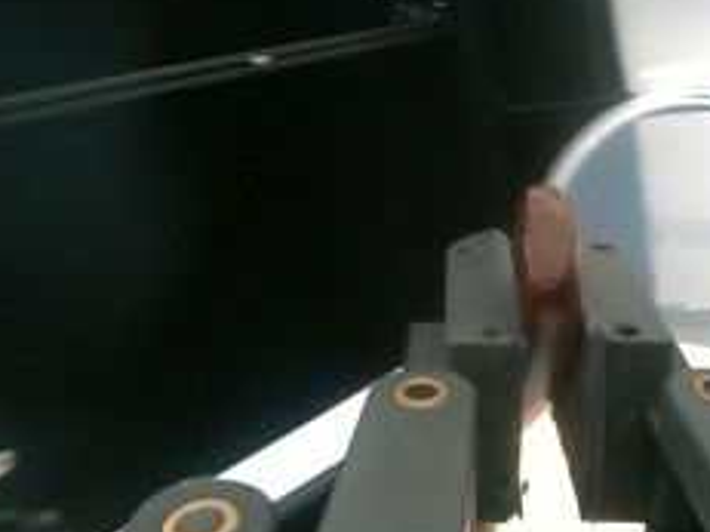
Query: Which of the spot at (640, 339) and the spot at (318, 173) is the camera farther from?
Result: The spot at (318, 173)
Query: Which of the spot at (450, 219) and the spot at (680, 496) is the camera farther from?
Result: The spot at (450, 219)
Query: Which of the spot at (19, 358) and the spot at (619, 59) is the camera farther from?
Result: The spot at (619, 59)
Query: What distance is the spot at (511, 164) from the camera at?
Result: 5.1 feet
